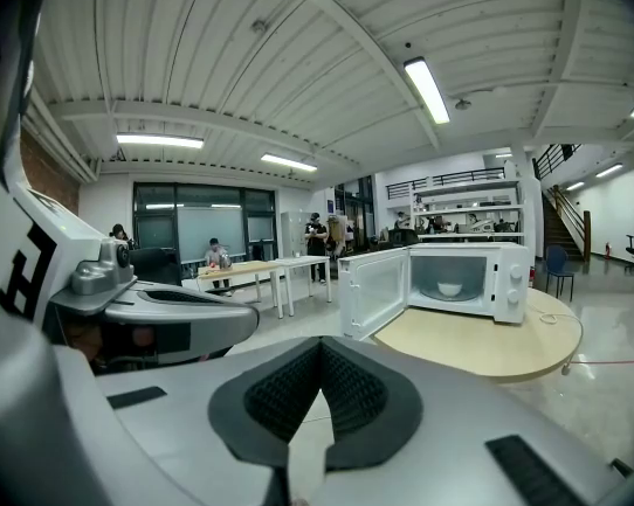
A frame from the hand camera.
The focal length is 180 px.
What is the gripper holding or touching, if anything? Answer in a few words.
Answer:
Nothing, it's empty
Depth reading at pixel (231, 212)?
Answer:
approximately 4.40 m
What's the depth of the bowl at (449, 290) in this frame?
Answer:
approximately 0.60 m
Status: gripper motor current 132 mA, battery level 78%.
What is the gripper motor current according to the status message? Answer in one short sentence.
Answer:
The gripper motor current is 132 mA.
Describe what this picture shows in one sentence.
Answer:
A wide-angle view from a robot's gripper shows a large indoor room with an open white microwave on a round wooden table, with people, tables, shelves and a staircase in the background.
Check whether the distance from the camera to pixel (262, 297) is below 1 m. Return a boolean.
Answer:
false
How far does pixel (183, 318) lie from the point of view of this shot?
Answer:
approximately 0.09 m
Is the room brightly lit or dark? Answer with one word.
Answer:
Bright
